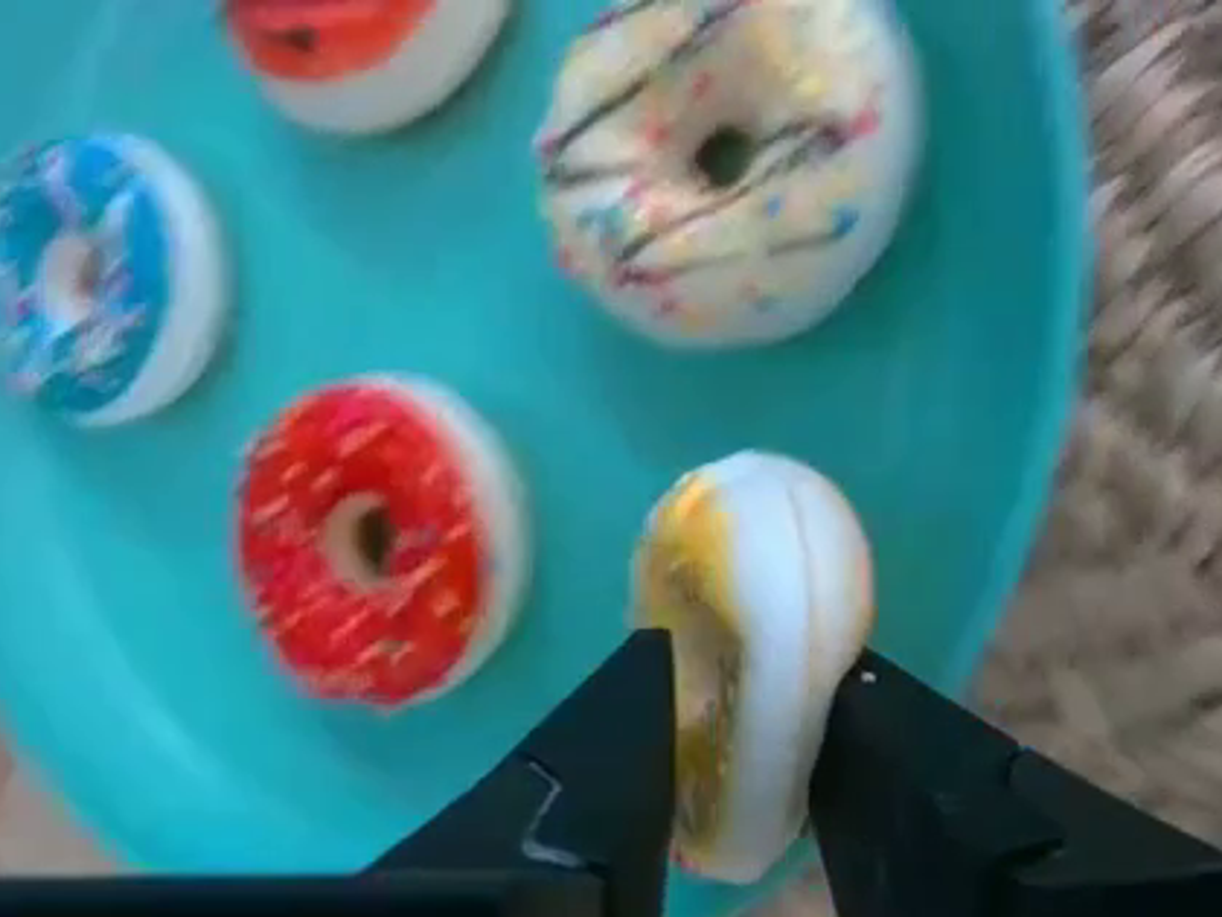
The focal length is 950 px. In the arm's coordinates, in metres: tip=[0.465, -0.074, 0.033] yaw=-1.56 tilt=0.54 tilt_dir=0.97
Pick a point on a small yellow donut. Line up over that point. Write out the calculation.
Small yellow donut: pixel (746, 630)
Spot straight below the gripper: (754, 679)
Offset right in the picture ~ 0.005 m
Offset up in the picture ~ 0.009 m
Picture right, in the arm's axes = (cos(yaw), sin(yaw)) = (cos(-1.56), sin(-1.56)) = (0.011, -1.000)
Picture up, in the arm's axes = (-sin(yaw), cos(yaw)) = (1.000, 0.011)
Move = offset right * picture right + offset up * picture up = 0.005 * (0.011, -1.000) + 0.009 * (1.000, 0.011) = (0.009, -0.005) m
New position = tip + move = (0.465, -0.074) + (0.009, -0.005) = (0.474, -0.079) m
Distance to move = sqrt(0.009**2 + (-0.005)**2) = 0.010 m
Already lined up (within 0.02 m)? 0.010 < 0.02, so yes
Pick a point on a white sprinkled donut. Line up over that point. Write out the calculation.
White sprinkled donut: pixel (728, 161)
Spot straight below the gripper: (754, 679)
Offset right in the picture ~ -0.007 m
Offset up in the picture ~ 0.062 m
Picture right, in the arm's axes = (cos(yaw), sin(yaw)) = (cos(-1.56), sin(-1.56)) = (0.011, -1.000)
Picture up, in the arm's axes = (-sin(yaw), cos(yaw)) = (1.000, 0.011)
Move = offset right * picture right + offset up * picture up = -0.007 * (0.011, -1.000) + 0.062 * (1.000, 0.011) = (0.062, 0.008) m
New position = tip + move = (0.465, -0.074) + (0.062, 0.008) = (0.527, -0.066) m
Distance to move = sqrt(0.062**2 + 0.008**2) = 0.063 m
Already lined up (within 0.02 m)? 0.063 >= 0.02, so no
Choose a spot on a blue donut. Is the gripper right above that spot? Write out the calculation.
Blue donut: pixel (88, 272)
Spot straight below the gripper: (754, 679)
Offset right in the picture ~ -0.120 m
Offset up in the picture ~ 0.057 m
Picture right, in the arm's axes = (cos(yaw), sin(yaw)) = (cos(-1.56), sin(-1.56)) = (0.011, -1.000)
Picture up, in the arm's axes = (-sin(yaw), cos(yaw)) = (1.000, 0.011)
Move = offset right * picture right + offset up * picture up = -0.120 * (0.011, -1.000) + 0.057 * (1.000, 0.011) = (0.056, 0.121) m
New position = tip + move = (0.465, -0.074) + (0.056, 0.121) = (0.521, 0.047) m
Distance to move = sqrt(0.056**2 + 0.121**2) = 0.133 m
Lined up (within 0.02 m)? 0.133 >= 0.02, so no
